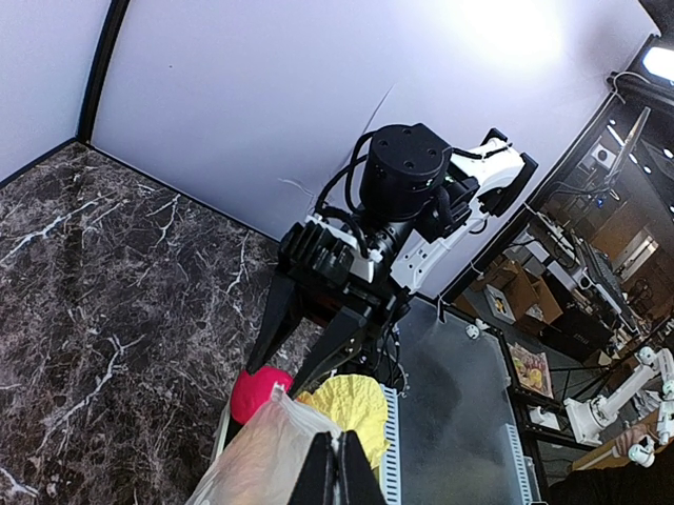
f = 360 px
I'd like the distance from the camera to the spot at pixel (398,391). Give it in millimetres. Just the number. 632
I'm trying to figure out if the spot at pixel (54,64) or the spot at pixel (254,166) is closer to the camera. Which? spot at pixel (54,64)
Tell me the distance between the spot at pixel (254,166) and the spot at pixel (355,188). Give it in millimetres. Just the number. 226
How far is the spot at pixel (398,391) to the spot at pixel (54,64) (millimetres)? Just the number. 915
How far does the spot at pixel (514,451) lie from the point of view of this shot (millimetres)? Just the number. 654
